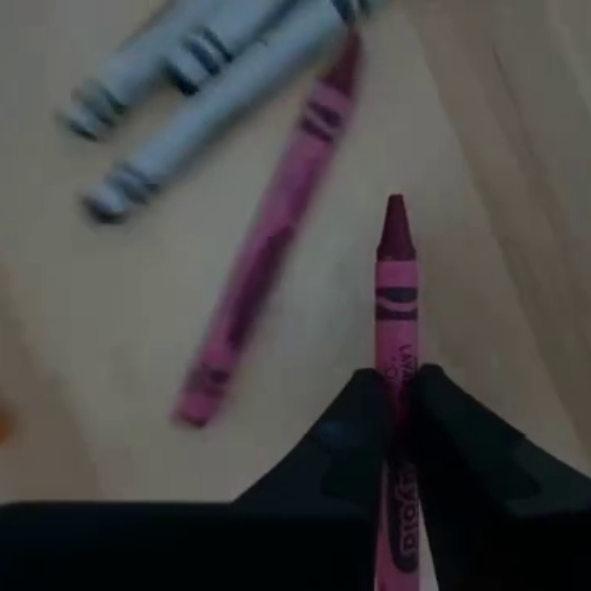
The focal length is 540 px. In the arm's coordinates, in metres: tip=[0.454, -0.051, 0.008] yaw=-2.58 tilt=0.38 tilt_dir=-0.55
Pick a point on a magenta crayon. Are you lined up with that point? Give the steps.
Magenta crayon: at (393, 288)
Going straight down, the gripper lands at: (395, 380)
Gap right in the picture ≈ 0.000 m
Gap up in the picture ≈ 0.020 m
Picture right, in the arm's axes = (cos(yaw), sin(yaw)) = (cos(-2.58), sin(-2.58)) = (-0.846, -0.533)
Picture up, in the arm's axes = (-sin(yaw), cos(yaw)) = (0.533, -0.846)
Move = gap right × picture right + gap up × picture up = 0.000 × (-0.846, -0.533) + 0.020 × (0.533, -0.846) = (0.011, -0.017) m
Goal = tip + move = (0.454, -0.051) + (0.011, -0.017) = (0.465, -0.068) m
Distance to move = √(0.011² + (-0.017)²) = 0.02025 m
Lined up (within 0.02 m)? 0.02025 ≥ 0.02, so no
